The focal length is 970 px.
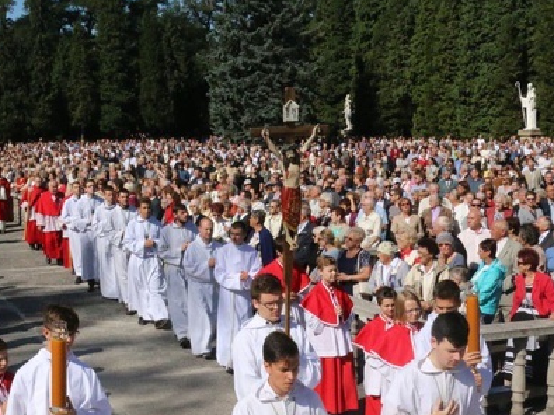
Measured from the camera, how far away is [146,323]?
557 inches

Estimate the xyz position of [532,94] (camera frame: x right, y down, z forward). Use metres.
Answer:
(11.98, -5.29, 47.31)

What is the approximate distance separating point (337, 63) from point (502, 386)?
51.7 meters

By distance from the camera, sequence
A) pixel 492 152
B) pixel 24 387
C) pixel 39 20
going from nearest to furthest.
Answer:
pixel 24 387
pixel 492 152
pixel 39 20

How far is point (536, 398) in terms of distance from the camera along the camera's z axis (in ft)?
32.1

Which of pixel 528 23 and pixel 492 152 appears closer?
pixel 492 152

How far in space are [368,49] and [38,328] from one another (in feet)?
159

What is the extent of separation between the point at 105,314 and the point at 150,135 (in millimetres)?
55566

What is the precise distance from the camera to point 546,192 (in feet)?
58.3

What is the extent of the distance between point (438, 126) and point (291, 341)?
51.3 m

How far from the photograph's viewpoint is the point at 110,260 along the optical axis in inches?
623

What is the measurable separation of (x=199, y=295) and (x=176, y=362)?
901 millimetres

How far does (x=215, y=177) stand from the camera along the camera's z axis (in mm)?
24959

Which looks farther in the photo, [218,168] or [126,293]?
[218,168]

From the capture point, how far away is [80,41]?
6937cm

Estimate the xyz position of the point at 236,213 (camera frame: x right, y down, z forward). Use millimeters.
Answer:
(-685, 106, 16297)

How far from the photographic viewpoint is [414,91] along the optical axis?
188 ft

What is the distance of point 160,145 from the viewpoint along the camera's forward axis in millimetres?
50344

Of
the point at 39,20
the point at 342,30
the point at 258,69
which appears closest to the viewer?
the point at 258,69

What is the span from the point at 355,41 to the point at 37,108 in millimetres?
23134

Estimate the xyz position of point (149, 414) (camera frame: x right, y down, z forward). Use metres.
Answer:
(-1.27, 2.07, 9.57)

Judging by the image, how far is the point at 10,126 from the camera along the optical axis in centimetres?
6747

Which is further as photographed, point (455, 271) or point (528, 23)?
point (528, 23)
